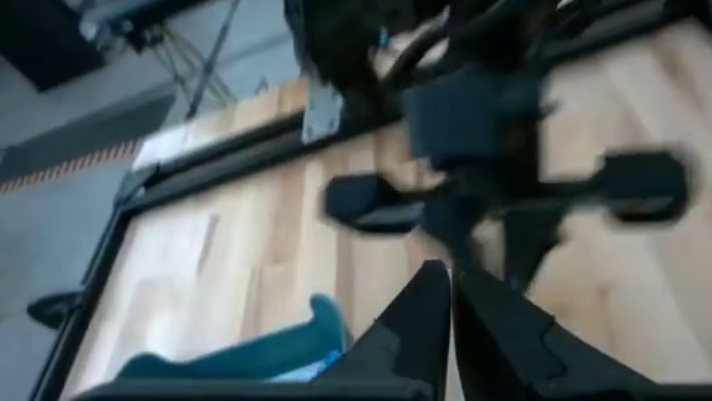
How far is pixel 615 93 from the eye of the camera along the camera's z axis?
44.7 centimetres

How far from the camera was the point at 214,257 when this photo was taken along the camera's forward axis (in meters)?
0.56

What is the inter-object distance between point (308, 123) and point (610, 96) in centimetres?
33.9

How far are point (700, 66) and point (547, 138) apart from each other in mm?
156

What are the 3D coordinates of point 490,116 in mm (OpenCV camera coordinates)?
(56, -35, 197)

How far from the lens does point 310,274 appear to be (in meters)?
0.48

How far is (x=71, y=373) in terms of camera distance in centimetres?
54.4

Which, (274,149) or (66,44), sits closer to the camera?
(274,149)

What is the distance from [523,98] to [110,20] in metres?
0.89

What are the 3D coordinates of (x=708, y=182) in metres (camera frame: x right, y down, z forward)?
(0.275, -0.014, 0.352)

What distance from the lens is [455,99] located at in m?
0.20

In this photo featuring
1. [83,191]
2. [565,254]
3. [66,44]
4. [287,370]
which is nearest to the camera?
[565,254]

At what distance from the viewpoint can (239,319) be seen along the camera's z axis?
486 millimetres

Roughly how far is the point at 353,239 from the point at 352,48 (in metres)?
0.20

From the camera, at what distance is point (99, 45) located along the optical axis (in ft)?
12.89

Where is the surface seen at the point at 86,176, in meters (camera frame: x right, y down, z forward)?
(-1.481, -0.135, 2.840)

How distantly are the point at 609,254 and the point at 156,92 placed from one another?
3.22 m

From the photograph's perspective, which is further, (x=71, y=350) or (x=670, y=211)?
(x=71, y=350)

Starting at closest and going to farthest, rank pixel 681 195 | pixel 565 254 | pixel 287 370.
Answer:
pixel 681 195 < pixel 565 254 < pixel 287 370

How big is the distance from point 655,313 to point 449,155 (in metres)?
0.22

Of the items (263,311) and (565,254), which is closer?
(565,254)

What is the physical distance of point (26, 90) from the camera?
4.30 m

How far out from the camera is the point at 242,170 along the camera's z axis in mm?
626
